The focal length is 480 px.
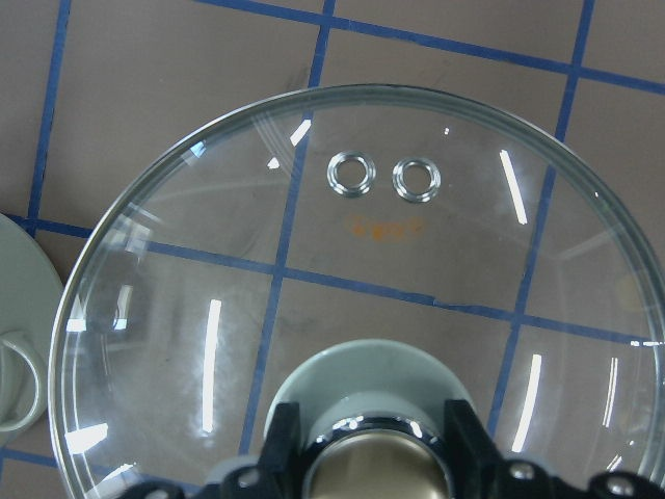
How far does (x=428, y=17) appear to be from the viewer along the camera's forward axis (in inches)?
17.45

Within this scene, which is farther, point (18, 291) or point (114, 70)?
point (114, 70)

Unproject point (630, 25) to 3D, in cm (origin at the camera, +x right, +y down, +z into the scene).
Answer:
(27.0, -20.5, 44.2)

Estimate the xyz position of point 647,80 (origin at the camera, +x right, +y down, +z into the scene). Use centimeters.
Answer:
(28.9, -15.5, 44.6)

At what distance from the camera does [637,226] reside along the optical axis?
0.557 ft

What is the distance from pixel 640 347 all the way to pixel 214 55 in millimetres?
411

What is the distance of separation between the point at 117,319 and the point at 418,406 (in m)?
0.12

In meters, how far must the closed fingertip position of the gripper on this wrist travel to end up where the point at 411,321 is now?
0.32

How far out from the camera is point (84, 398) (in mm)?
190

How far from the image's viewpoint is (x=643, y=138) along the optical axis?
45.1cm

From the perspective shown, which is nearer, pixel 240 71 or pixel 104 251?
pixel 104 251

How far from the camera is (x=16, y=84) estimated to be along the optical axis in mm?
451

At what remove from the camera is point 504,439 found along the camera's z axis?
1.463 ft

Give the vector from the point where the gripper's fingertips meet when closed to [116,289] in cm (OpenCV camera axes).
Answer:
(-9.8, -4.3, 3.0)

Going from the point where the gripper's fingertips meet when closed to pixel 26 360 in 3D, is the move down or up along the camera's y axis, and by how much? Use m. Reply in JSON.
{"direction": "down", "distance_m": 0.029}

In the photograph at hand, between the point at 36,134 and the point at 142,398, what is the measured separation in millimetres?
361

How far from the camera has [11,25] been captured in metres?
0.45

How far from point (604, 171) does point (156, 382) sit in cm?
43.0

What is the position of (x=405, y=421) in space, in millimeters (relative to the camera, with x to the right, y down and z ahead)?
(18, 47, 129)

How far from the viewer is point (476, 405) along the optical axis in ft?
1.49

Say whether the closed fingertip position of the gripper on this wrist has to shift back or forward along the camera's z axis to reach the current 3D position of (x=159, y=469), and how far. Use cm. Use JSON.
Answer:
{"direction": "forward", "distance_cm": 5.1}

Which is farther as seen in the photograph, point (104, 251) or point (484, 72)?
point (484, 72)

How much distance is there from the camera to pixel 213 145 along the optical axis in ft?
0.58

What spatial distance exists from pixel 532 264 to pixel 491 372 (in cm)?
12.2

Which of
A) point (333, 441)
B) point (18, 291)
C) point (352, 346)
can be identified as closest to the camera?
point (333, 441)

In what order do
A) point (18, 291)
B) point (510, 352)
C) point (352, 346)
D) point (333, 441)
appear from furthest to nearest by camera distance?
1. point (510, 352)
2. point (18, 291)
3. point (352, 346)
4. point (333, 441)

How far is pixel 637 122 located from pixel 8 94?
594mm
